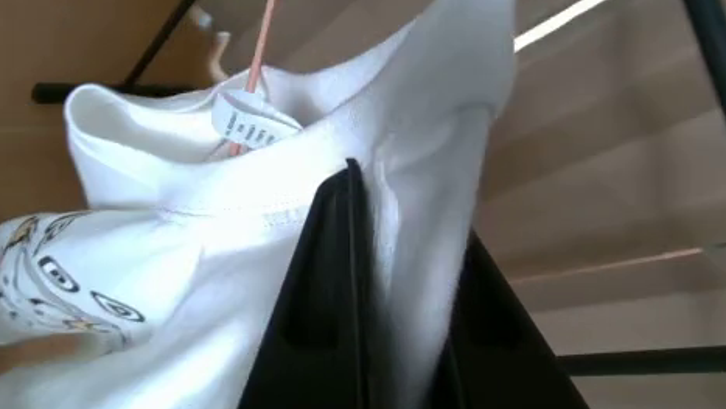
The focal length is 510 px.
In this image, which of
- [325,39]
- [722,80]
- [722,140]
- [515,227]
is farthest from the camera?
[325,39]

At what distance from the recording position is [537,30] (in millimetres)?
696

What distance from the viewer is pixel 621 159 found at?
64.5cm

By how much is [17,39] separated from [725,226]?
54.56 inches

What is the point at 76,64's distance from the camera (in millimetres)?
1197

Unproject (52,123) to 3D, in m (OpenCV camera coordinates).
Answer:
(-0.713, -0.186, 1.122)

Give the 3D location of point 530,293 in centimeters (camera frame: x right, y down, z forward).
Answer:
(25.8, 13.6, 78.1)

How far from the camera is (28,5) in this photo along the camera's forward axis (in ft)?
3.825

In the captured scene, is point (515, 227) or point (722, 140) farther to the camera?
point (515, 227)

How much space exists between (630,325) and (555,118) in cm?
29.2

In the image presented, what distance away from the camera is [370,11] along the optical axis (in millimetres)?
941

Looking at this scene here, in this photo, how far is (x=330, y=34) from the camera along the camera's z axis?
104.6 cm

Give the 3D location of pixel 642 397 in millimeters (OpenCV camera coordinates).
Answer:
(374, 258, 676)

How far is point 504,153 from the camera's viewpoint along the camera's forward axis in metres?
0.773

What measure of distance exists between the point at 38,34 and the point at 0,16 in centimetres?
8.0

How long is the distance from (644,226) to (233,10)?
1.154 meters

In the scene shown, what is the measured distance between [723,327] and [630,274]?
0.370 ft

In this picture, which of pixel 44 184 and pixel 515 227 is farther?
pixel 44 184

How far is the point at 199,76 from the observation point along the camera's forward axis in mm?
1382

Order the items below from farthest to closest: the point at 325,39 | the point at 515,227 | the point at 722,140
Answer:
the point at 325,39 → the point at 515,227 → the point at 722,140

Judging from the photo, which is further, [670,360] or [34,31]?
[34,31]

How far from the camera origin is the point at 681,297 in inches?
24.20

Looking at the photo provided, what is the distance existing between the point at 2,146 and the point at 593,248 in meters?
1.159
